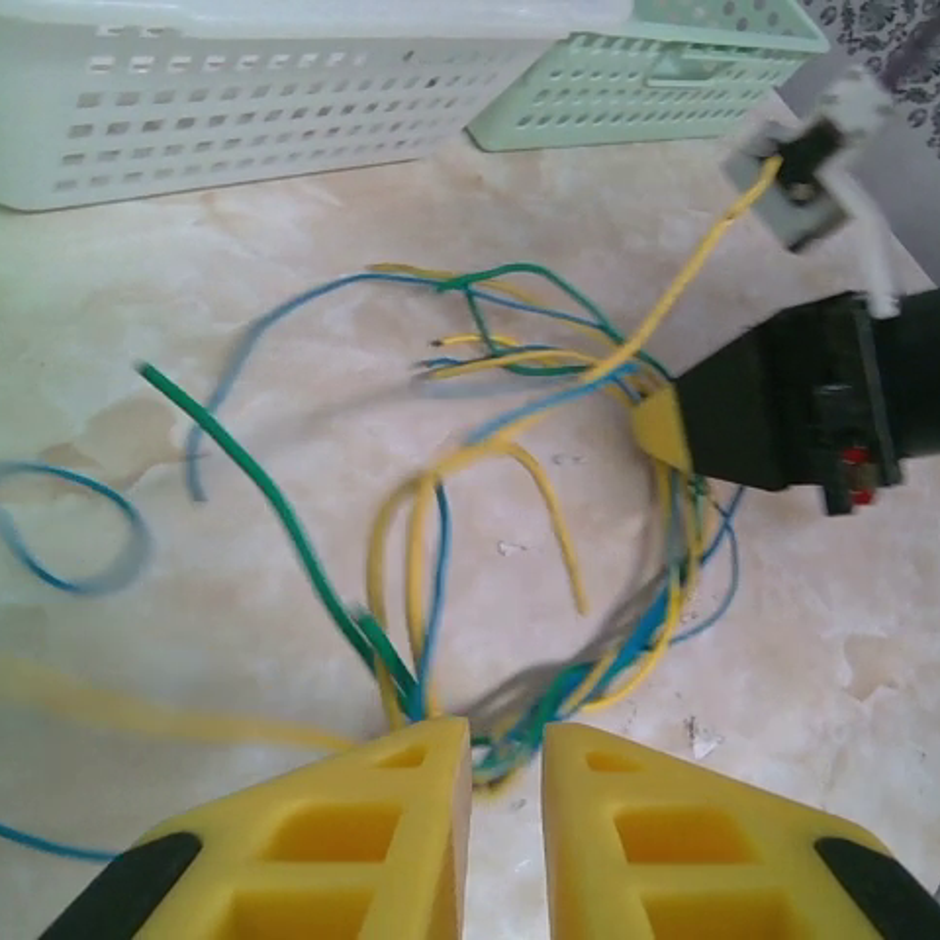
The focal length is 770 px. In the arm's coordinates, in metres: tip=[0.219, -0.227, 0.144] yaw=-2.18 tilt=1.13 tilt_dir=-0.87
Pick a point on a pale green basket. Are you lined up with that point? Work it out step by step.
Pale green basket: at (686, 69)
Spot straight below the gripper: (250, 879)
Offset right in the image ≈ 0.134 m
Offset up in the image ≈ 0.380 m
Image right, in the arm's axes = (cos(yaw), sin(yaw)) = (cos(-2.18), sin(-2.18)) = (-0.572, -0.820)
Image up, in the arm's axes = (-sin(yaw), cos(yaw)) = (0.820, -0.572)
Move = offset right × image right + offset up × image up = 0.134 × (-0.572, -0.820) + 0.380 × (0.820, -0.572) = (0.235, -0.327) m
Target = tip + move = (0.219, -0.227) + (0.235, -0.327) = (0.454, -0.554) m
Length of the move = √(0.235² + (-0.327)²) = 0.403 m
Lined up (within 0.02 m)? 0.403 ≥ 0.02, so no
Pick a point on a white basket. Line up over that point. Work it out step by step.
White basket: at (77, 102)
Spot straight below the gripper: (250, 879)
Offset right in the image ≈ -0.094 m
Offset up in the image ≈ 0.168 m
Image right, in the arm's axes = (cos(yaw), sin(yaw)) = (cos(-2.18), sin(-2.18)) = (-0.572, -0.820)
Image up, in the arm's axes = (-sin(yaw), cos(yaw)) = (0.820, -0.572)
Move = offset right × image right + offset up × image up = -0.094 × (-0.572, -0.820) + 0.168 × (0.820, -0.572) = (0.192, -0.019) m
Target = tip + move = (0.219, -0.227) + (0.192, -0.019) = (0.411, -0.246) m
Length of the move = √(0.192² + (-0.019)²) = 0.193 m
Lined up before moving (within 0.02 m)? 0.193 ≥ 0.02, so no
